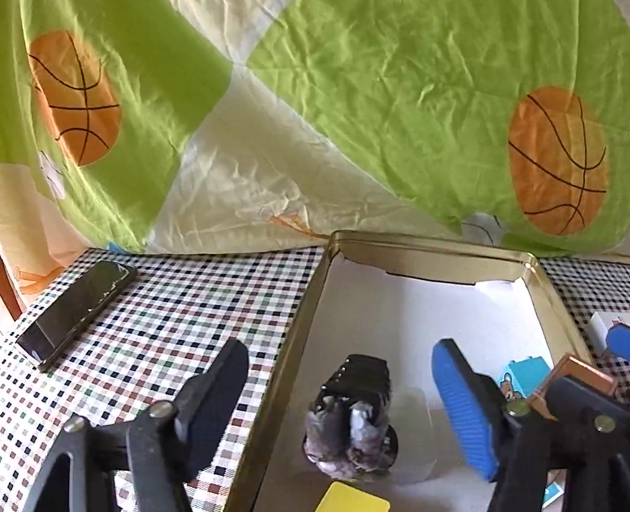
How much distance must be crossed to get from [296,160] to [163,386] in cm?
22.9

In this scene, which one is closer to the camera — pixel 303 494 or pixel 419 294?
pixel 303 494

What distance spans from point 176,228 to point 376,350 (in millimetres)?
236

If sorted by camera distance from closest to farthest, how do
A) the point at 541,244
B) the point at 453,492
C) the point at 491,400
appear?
the point at 491,400 → the point at 453,492 → the point at 541,244

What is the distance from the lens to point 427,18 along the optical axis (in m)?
0.197

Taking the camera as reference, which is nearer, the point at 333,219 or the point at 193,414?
the point at 193,414

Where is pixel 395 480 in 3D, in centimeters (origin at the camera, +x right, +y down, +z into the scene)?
(4.2, 12.2, 14.0)

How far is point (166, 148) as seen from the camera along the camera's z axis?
0.283 m

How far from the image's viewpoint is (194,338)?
0.246 meters

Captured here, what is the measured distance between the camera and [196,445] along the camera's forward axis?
70 millimetres

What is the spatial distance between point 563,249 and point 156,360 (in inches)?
17.94

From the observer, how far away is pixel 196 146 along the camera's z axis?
28.6cm

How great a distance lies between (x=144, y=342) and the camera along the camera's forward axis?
9.40 inches

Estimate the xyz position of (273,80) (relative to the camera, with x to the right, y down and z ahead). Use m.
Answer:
(-0.039, -0.152, 0.250)

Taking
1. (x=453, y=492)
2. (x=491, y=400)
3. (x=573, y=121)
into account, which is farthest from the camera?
(x=573, y=121)

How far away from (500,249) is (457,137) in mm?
112

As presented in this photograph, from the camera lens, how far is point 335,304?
0.867 ft

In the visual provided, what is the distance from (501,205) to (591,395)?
24.8 centimetres

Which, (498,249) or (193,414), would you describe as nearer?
(193,414)

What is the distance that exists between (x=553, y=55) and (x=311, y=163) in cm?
26.5

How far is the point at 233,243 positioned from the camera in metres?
0.340

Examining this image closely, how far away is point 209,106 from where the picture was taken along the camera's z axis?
27.2cm

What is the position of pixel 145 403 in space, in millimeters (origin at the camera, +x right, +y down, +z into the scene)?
(-122, 103, 188)
